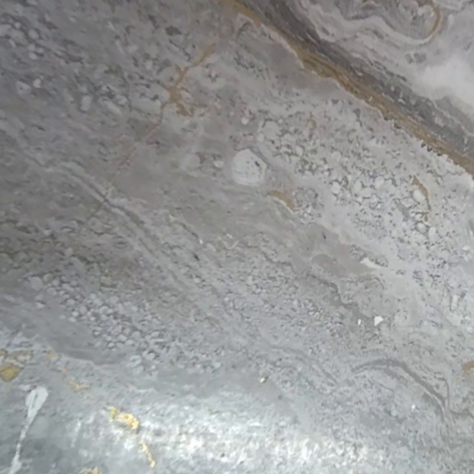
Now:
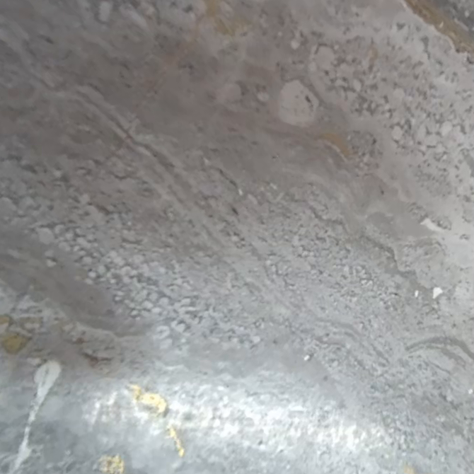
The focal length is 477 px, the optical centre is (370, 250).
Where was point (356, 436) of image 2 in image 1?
[309, 448]
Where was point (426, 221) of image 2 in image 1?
[365, 260]
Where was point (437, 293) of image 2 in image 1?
[378, 321]
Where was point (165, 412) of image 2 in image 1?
[138, 429]
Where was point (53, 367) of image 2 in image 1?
[41, 392]
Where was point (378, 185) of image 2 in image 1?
[320, 231]
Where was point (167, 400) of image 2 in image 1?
[139, 418]
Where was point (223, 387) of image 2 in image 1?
[188, 406]
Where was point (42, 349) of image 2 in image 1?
[32, 377]
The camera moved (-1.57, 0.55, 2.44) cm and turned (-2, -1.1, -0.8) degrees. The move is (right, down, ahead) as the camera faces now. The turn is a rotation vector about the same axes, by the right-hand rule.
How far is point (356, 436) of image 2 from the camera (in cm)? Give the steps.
Match in image 1: (309, 448)
Lens distortion: small, but non-square pixels can throw off triangulation
Estimated depth: about 15.5 cm
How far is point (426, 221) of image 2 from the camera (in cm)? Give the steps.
Match in image 1: (365, 260)
Lens distortion: small
Corrected for the turn = (365, 260) rotated by (2, 1.1, 0.8) degrees = (374, 243)
Shift in x = 374 - 426 = -52 px
Pixels from centre = 374 - 370 = 4 px
Depth = (focal length * move right - pixels from centre * move ahead) / shift = (477 * (-1.57) - 4 * 2.44) / (-52) = (-748.89 - 9.76) / (-52) = -758.65 / (-52) = 14.6 cm
